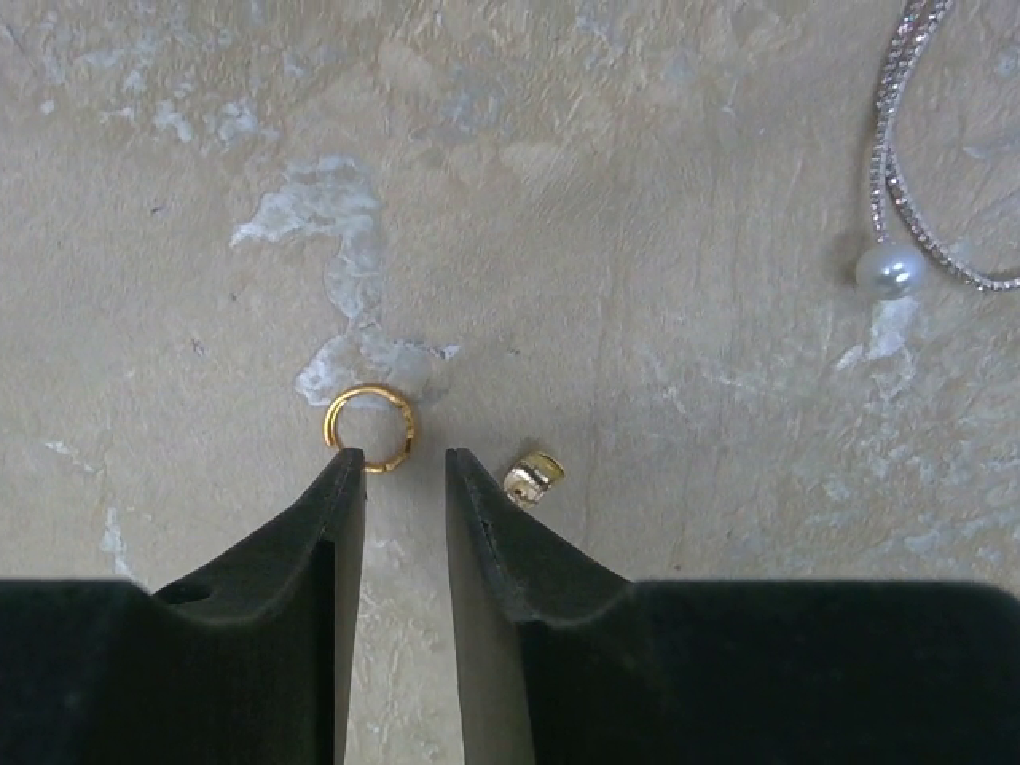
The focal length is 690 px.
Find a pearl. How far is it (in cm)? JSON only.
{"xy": [893, 266], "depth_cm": 13.2}
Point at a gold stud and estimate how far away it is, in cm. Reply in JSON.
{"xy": [536, 470], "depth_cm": 15.6}
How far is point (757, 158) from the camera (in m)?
0.139
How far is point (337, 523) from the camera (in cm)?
10.1
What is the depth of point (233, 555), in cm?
8.9
